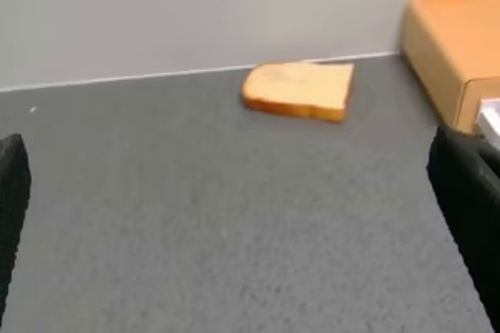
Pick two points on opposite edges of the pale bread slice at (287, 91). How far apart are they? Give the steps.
True size ≈ 13.0 cm
Edge pixels: (242, 91), (348, 91)
Size in the image = 348 − 242 = 106 px
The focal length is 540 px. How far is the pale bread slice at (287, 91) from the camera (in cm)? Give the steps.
Depth = focal length × true size / size in the image = 540 × 13.0 / 106 = 66.2 cm
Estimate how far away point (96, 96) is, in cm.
75.8
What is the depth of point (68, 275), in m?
0.506
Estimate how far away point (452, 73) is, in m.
0.572
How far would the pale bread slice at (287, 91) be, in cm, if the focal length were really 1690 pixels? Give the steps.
Depth = focal length × true size / size in the image = 1690 × 13.0 / 106 = 207.3 cm
